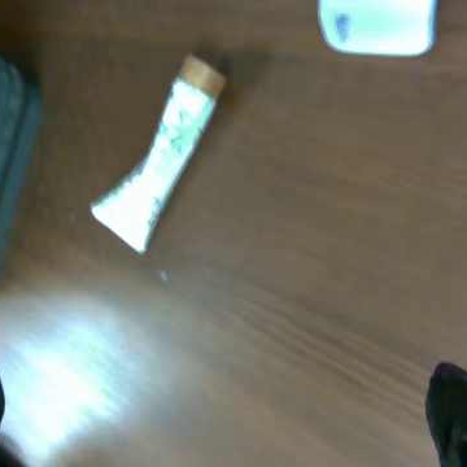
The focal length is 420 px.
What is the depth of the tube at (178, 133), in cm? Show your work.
True span ≈ 20.6 cm
Edges: (115, 232), (217, 73)
Span in pixels = √((217 − 115)² + (232 − 73)²) = 189 px
Depth = focal length × true span / span in pixels = 420 × 20.6 / 189 = 45.8 cm
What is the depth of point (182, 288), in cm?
45.2
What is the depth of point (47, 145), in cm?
59.7
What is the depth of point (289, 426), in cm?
37.7
